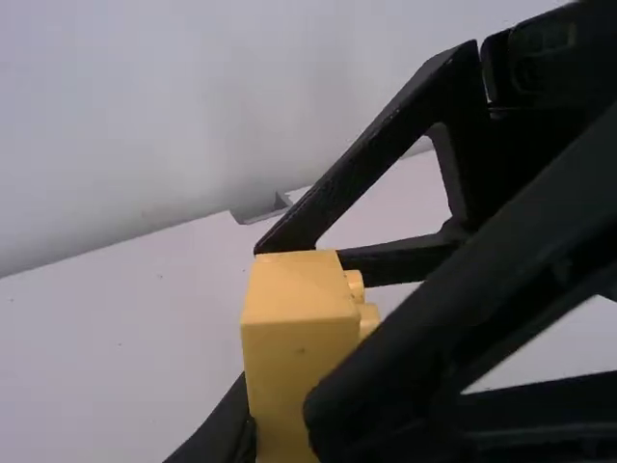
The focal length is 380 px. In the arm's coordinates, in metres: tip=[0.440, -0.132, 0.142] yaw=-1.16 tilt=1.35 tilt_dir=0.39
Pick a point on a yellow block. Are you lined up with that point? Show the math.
Yellow block: pixel (300, 358)
Where the gripper would land, going straight down: (318, 371)
Offset right in the picture ≈ -0.004 m
Offset up in the picture ≈ -0.015 m (measured in the arm's xy plane; from this camera angle, the point appears above the landing spot)
Picture right, in the arm's axes = (cos(yaw), sin(yaw)) = (cos(-1.16), sin(-1.16)) = (0.399, -0.917)
Picture up, in the arm's axes = (-sin(yaw), cos(yaw)) = (0.917, 0.399)
Move = offset right × picture right + offset up × picture up = -0.004 × (0.399, -0.917) + (-0.015) × (0.917, 0.399) = (-0.015, -0.002) m
New position = tip + move = (0.440, -0.132) + (-0.015, -0.002) = (0.425, -0.134) m
Length of the move = √((-0.015)² + (-0.002)²) = 0.015 m
Lined up (within 0.02 m)? 0.015 < 0.02, so yes
